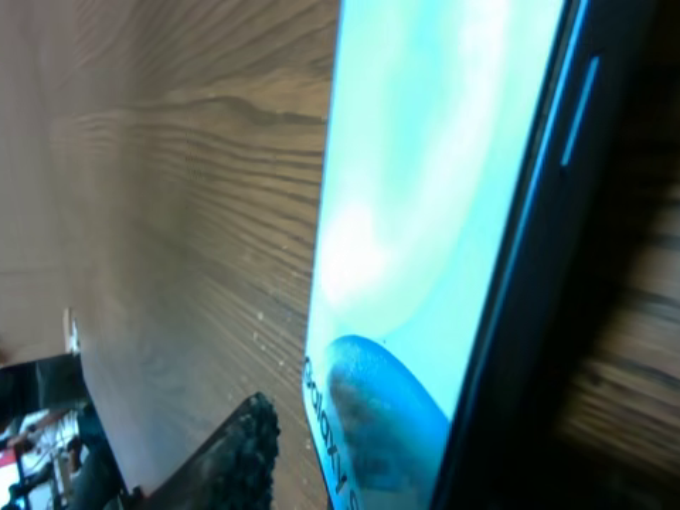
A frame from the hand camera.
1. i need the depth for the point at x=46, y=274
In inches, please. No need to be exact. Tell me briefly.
Looking through the camera, the point at x=46, y=274 is about 30 inches away.
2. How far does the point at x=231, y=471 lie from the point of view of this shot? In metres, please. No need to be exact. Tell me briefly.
Looking through the camera, the point at x=231, y=471 is about 0.06 metres away.
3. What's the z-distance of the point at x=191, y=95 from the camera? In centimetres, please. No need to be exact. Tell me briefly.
The point at x=191, y=95 appears at a camera distance of 20 centimetres.
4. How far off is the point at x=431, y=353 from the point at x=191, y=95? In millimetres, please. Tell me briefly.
Measured point to point, the point at x=191, y=95 and the point at x=431, y=353 are 166 millimetres apart.
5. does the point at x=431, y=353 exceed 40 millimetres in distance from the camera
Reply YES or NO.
YES.
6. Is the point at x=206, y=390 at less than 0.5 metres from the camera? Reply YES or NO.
YES.
